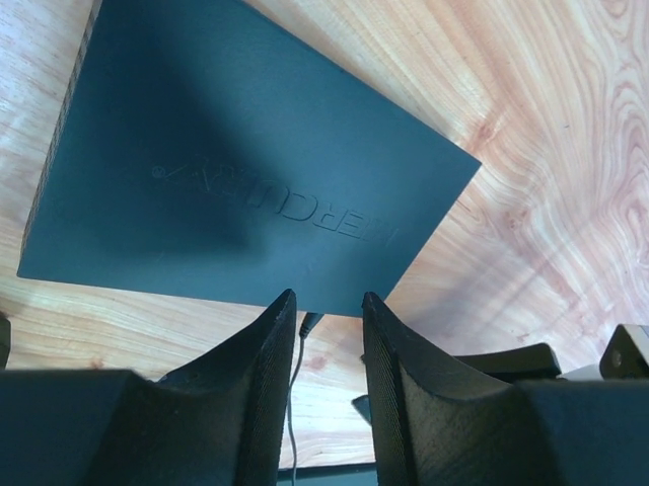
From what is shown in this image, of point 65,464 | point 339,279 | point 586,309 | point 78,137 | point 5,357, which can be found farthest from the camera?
point 586,309

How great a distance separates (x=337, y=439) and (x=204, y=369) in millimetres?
308

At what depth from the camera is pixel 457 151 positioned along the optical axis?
17.2 cm

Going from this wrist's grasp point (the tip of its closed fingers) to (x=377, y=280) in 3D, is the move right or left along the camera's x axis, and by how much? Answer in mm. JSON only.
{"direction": "right", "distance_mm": 24}

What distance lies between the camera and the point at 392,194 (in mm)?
169

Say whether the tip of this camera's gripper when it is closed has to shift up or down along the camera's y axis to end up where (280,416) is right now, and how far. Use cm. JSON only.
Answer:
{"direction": "down", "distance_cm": 2.4}

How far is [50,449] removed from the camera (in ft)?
0.095

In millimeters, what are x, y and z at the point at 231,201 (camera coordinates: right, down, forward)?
(-34, -15, 134)

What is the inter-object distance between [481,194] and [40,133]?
21.8 centimetres

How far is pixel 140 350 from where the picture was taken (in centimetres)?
18.6

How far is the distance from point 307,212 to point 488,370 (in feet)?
0.584

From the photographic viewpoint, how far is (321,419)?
313 mm

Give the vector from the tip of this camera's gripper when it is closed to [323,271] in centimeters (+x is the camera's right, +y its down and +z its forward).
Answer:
(-0.2, -0.9, 2.7)

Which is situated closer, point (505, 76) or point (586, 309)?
point (505, 76)

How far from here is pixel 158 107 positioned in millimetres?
107

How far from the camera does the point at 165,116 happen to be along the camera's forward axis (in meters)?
0.109

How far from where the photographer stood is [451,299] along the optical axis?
29.8 cm

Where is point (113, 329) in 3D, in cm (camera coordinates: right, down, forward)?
(-9.6, 3.7, 17.2)

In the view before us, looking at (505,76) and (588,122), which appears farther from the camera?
(588,122)

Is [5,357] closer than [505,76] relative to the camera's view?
Yes

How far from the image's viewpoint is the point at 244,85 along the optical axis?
115 mm

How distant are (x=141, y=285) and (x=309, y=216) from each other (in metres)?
0.065

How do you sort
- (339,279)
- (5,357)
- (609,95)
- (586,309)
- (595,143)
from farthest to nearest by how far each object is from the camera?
(586,309) → (595,143) → (609,95) → (339,279) → (5,357)

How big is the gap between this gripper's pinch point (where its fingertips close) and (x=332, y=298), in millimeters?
41

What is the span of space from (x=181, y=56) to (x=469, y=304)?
10.92 inches

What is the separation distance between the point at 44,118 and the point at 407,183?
5.13 inches

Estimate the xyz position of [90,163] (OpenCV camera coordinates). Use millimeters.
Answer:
(-65, -22, 106)
